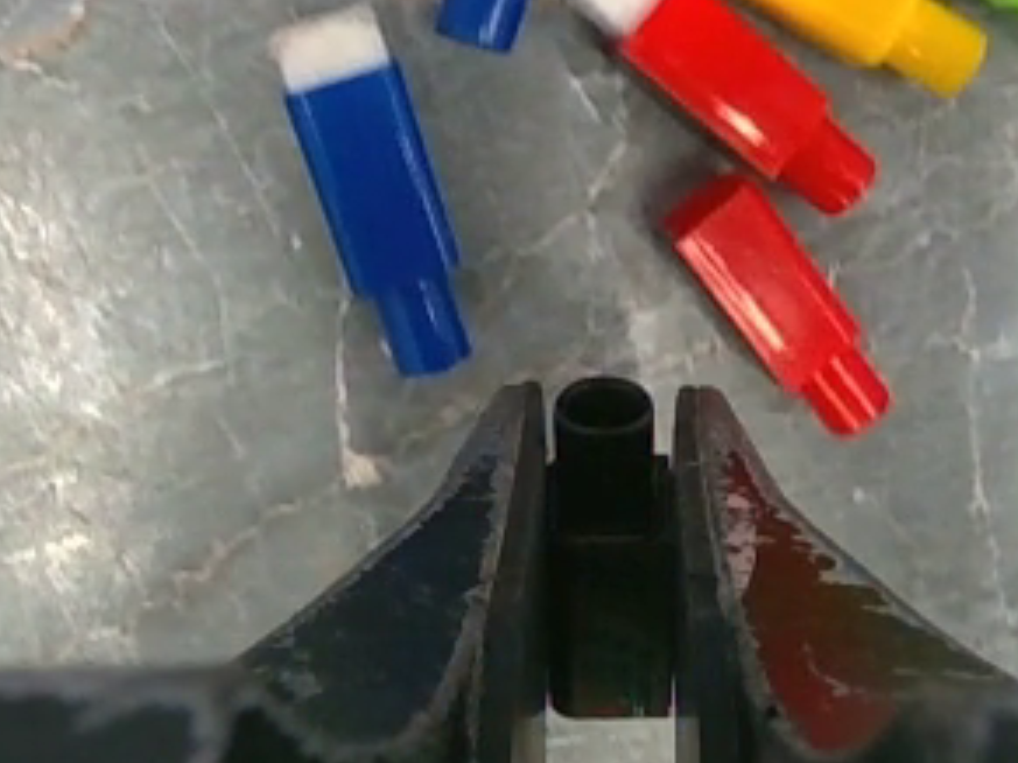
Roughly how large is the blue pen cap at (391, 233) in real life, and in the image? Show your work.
Actual size: about 4.0 cm
Opposite edges: (320, 19), (436, 367)
Size in pixels = sqrt((436 - 320)^2 + (367 - 19)^2) = 367 px
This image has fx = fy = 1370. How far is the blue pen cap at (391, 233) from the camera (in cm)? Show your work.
Distance from the camera = focal length * actual size / size in pixels = 1370 * 4.0 / 367 = 14.9 cm
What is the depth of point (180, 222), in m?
0.154
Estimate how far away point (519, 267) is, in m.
0.163
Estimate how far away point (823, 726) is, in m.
0.066
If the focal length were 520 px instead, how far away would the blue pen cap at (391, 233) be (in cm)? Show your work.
Distance from the camera = focal length * actual size / size in pixels = 520 * 4.0 / 367 = 5.7 cm
